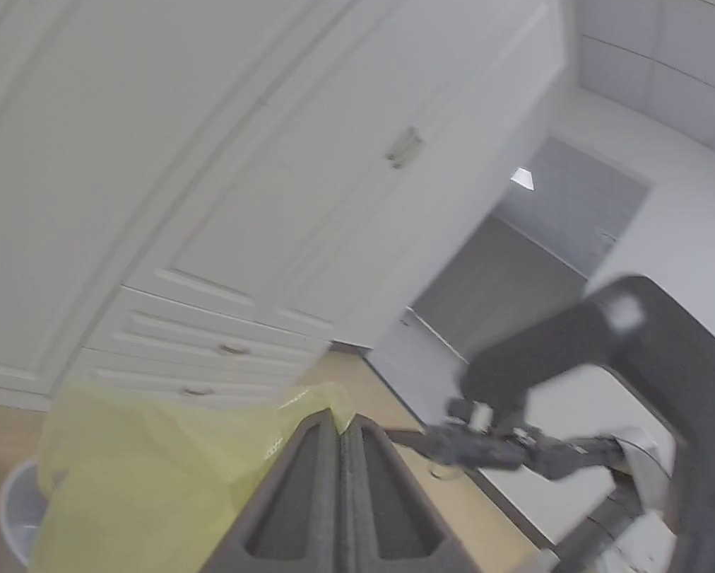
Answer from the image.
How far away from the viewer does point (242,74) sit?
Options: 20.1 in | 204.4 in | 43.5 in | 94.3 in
20.1 in
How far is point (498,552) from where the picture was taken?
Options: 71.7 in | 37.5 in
71.7 in
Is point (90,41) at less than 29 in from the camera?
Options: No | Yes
Yes
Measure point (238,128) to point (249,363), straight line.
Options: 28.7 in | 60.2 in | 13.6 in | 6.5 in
28.7 in
